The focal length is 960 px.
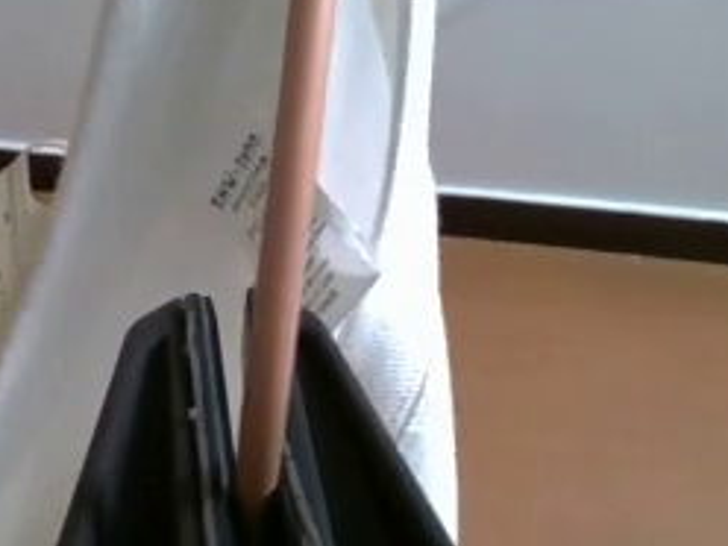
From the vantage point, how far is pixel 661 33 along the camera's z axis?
1.358m

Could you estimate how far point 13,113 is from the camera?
1.489 metres

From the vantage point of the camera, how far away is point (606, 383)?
1403 millimetres

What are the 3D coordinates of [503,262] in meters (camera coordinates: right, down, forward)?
(0.207, -0.012, 1.570)

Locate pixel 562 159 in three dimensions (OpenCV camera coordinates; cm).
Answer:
(27.9, -16.1, 151.0)

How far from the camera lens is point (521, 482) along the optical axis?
1283 millimetres

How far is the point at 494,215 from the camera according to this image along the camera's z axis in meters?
1.574

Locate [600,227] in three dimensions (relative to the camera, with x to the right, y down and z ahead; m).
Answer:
(0.345, -0.063, 1.556)

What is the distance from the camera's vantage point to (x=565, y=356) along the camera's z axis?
4.713ft

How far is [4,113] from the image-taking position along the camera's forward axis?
1.489 meters

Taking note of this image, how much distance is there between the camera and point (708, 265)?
5.117ft

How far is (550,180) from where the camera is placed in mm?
1538

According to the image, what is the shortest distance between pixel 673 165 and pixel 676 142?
0.040 m

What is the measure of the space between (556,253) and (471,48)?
368 mm

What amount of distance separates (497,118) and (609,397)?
1.403ft

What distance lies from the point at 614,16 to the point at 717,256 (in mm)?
426
